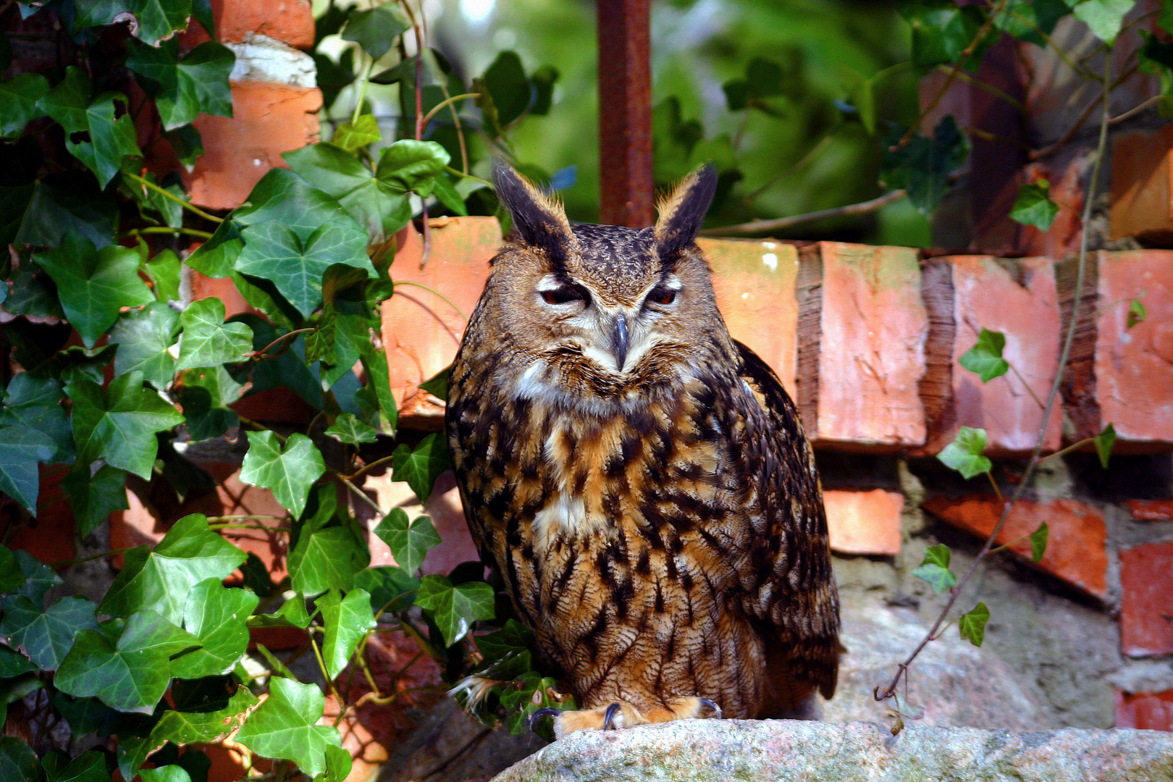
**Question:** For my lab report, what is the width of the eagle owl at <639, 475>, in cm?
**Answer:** That'd be about 27.1 cm.

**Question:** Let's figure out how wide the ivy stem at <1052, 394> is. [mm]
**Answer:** About 4 mm.

